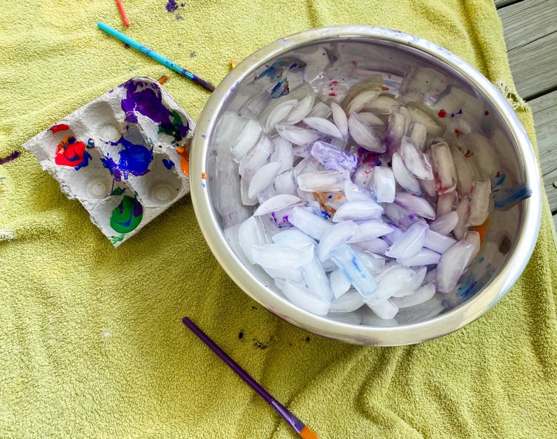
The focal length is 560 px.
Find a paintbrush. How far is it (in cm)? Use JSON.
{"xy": [253, 383], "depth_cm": 57.7}
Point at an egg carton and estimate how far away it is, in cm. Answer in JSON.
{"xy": [120, 156], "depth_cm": 62.0}
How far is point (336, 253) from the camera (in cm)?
51.4
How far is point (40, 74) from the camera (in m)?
0.688
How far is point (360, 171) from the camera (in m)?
0.572
